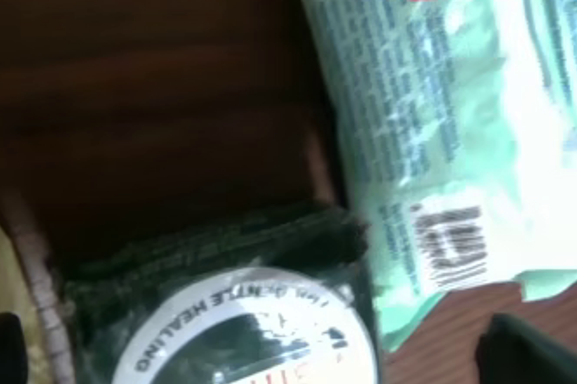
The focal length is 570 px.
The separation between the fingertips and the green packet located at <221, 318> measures 1.1 cm.
